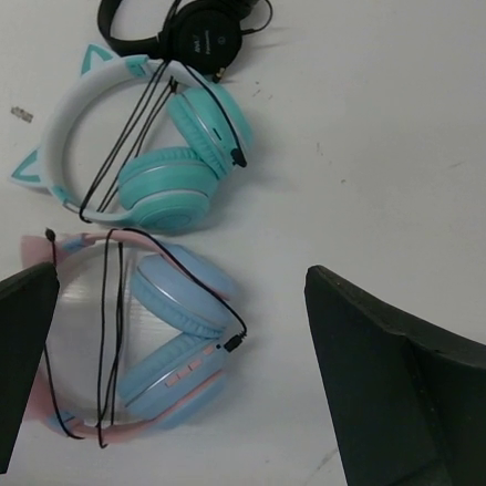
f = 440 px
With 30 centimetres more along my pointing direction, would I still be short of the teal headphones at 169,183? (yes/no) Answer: No.
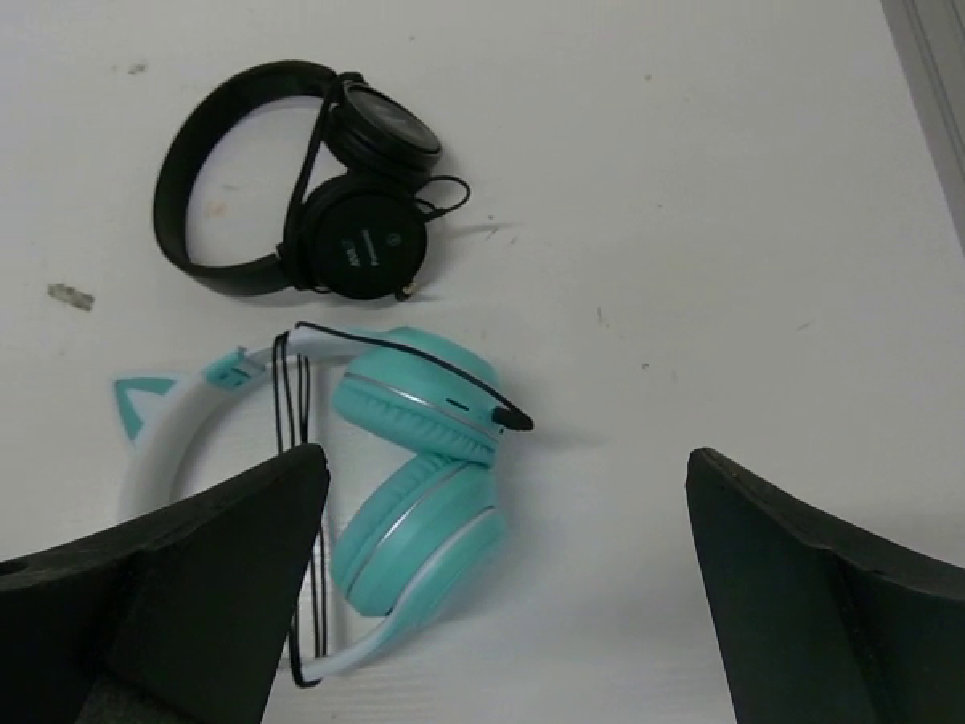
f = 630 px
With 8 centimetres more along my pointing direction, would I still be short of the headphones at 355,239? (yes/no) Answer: Yes.
